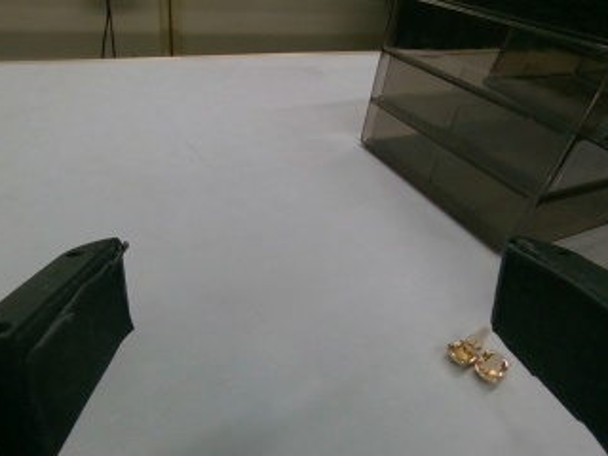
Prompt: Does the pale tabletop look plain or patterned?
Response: Plain

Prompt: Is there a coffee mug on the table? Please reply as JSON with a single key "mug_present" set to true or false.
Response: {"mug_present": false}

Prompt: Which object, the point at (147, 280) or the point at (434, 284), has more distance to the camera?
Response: point at (434, 284)

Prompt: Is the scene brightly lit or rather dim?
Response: Rather dim

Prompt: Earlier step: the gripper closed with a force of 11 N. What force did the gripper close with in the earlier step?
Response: 11 N

